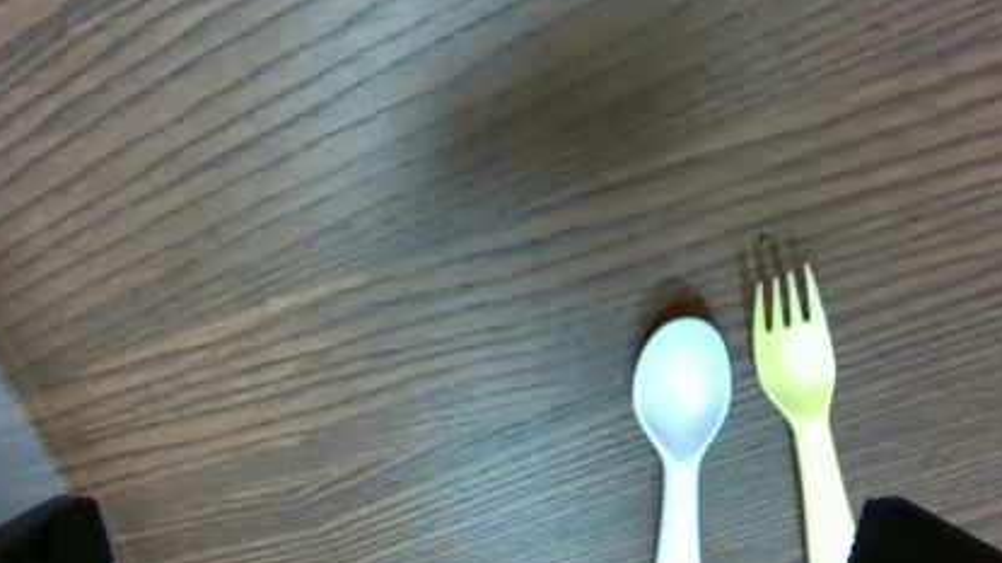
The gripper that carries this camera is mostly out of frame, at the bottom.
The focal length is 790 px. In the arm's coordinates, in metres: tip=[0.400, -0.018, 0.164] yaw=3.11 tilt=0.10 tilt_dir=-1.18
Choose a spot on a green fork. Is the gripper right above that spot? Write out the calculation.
Green fork: at (793, 344)
Going straight down, the gripper lands at: (490, 189)
Offset right in the picture ≈ 0.101 m
Offset up in the picture ≈ -0.049 m
Picture right, in the arm's axes = (cos(yaw), sin(yaw)) = (cos(3.11), sin(3.11)) = (-1.000, 0.032)
Picture up, in the arm's axes = (-sin(yaw), cos(yaw)) = (-0.032, -1.000)
Move = offset right × picture right + offset up × picture up = 0.101 × (-1.000, 0.032) + (-0.049) × (-0.032, -1.000) = (-0.099, 0.052) m
Target = tip + move = (0.400, -0.018) + (-0.099, 0.052) = (0.301, 0.034) m
Length of the move = √((-0.099)² + 0.052²) = 0.112 m
Lined up (within 0.02 m)? 0.112 ≥ 0.02, so no
